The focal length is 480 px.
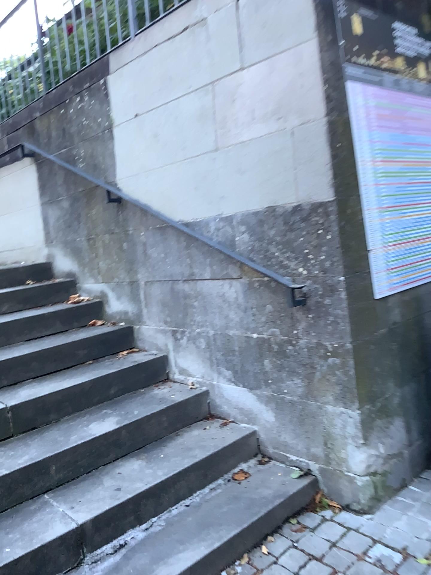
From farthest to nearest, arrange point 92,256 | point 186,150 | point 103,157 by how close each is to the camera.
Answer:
point 92,256, point 103,157, point 186,150

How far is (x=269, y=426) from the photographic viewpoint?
2.29m

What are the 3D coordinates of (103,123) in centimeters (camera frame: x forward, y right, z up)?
(307, -71, 101)

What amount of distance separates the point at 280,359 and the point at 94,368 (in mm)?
1052

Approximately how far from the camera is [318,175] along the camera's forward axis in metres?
1.96

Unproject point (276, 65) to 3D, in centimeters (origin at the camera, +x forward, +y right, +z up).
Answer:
(204, 26, 92)

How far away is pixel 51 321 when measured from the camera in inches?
117

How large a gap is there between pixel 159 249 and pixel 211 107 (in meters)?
0.84

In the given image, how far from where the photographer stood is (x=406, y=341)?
214 centimetres

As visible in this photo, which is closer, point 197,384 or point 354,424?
point 354,424

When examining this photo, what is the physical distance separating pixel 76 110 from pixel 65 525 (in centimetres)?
260

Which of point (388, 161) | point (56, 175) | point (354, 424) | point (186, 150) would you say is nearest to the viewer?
point (354, 424)

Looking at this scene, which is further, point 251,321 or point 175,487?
point 251,321

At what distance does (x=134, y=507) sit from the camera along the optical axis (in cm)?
188

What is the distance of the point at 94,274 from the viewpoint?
10.9 ft

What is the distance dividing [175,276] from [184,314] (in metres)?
0.22

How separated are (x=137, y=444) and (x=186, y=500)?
38 cm

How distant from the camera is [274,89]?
206 centimetres

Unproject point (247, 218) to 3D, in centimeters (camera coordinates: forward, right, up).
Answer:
(225, 15, 30)

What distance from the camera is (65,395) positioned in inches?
93.2

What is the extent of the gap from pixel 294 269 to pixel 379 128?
0.73 m

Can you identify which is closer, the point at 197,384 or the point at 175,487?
the point at 175,487

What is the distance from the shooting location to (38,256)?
416 centimetres
